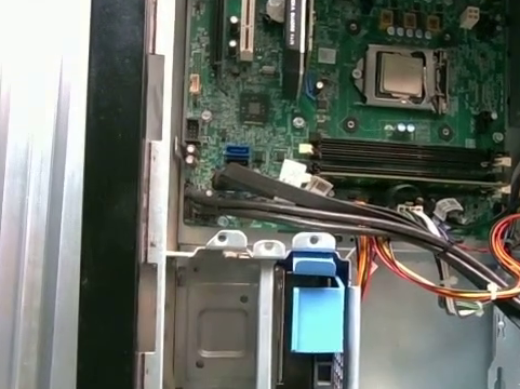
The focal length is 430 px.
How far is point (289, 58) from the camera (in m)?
0.245
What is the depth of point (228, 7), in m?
0.301
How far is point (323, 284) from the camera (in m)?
0.178
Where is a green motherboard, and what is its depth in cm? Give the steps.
Pixel: (402, 67)
Endpoints: (186, 96), (506, 99)
Apparent span = √((506 - 186)² + (99 - 96)²) = 320 px
Real span ≈ 24.5 cm
Depth = focal length · real span / apparent span = 430 · 24.5 / 320 = 32.9 cm
